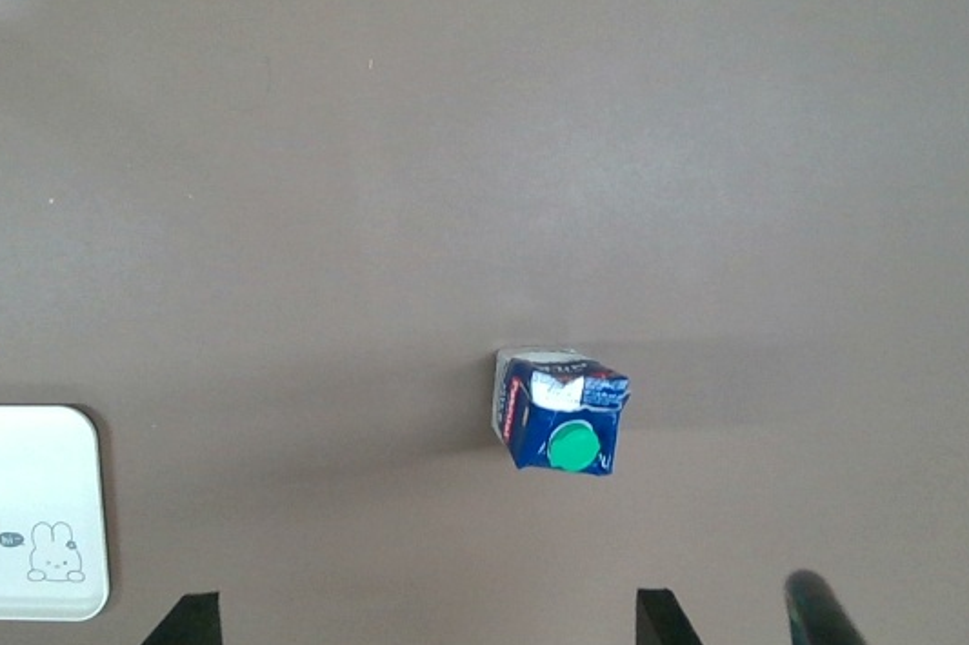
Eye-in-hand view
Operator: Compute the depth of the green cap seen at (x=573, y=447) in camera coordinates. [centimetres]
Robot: 46.1 centimetres
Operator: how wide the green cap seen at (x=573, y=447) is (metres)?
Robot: 0.033 metres
